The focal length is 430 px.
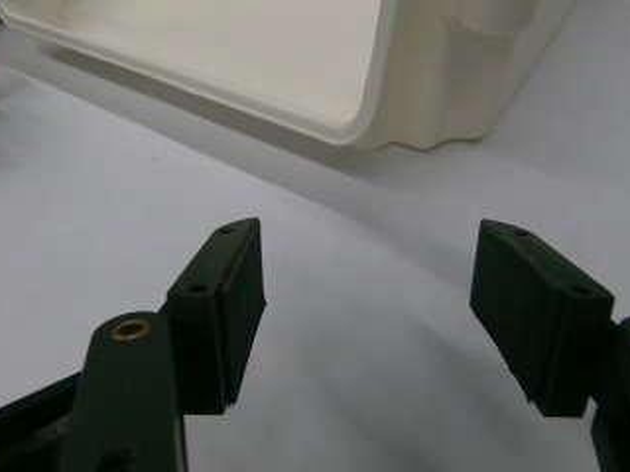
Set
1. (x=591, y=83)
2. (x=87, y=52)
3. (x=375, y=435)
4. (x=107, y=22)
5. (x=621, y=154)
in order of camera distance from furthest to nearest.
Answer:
(x=107, y=22) → (x=87, y=52) → (x=591, y=83) → (x=621, y=154) → (x=375, y=435)

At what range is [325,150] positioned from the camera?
16.8cm

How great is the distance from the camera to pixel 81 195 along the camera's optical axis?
169mm

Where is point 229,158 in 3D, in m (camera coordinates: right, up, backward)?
(-0.034, 0.031, -0.172)

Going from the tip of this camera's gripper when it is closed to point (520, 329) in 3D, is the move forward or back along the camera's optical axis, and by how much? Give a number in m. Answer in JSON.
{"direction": "back", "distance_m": 0.033}

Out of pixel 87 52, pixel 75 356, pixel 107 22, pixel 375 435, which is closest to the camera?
pixel 375 435

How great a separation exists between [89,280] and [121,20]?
0.618 ft

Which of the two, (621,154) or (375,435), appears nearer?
(375,435)

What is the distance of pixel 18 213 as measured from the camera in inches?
6.58

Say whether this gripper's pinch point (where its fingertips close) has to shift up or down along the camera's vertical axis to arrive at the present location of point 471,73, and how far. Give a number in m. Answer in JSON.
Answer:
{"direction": "up", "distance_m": 0.057}

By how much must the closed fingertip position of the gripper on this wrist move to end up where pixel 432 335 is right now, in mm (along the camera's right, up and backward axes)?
(19, -21, -5)

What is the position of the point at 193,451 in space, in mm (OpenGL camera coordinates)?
(-30, -53, -107)

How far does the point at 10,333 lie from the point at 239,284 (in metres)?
0.100

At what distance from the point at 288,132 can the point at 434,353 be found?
106mm

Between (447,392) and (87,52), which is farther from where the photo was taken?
(87,52)

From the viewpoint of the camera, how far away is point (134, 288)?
5.48 inches

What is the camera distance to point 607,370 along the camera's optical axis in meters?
0.066

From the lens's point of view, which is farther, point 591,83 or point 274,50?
point 274,50

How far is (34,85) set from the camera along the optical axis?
0.224 metres

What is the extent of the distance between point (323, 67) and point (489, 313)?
0.150 meters

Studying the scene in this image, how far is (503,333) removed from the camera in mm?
85

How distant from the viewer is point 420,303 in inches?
4.86

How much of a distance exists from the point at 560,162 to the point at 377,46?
84mm

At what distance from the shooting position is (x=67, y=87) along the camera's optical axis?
219 millimetres

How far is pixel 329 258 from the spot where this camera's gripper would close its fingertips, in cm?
2.6

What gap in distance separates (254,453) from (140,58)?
16.2cm

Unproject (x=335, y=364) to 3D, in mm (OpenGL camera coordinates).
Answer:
(6, -35, -116)
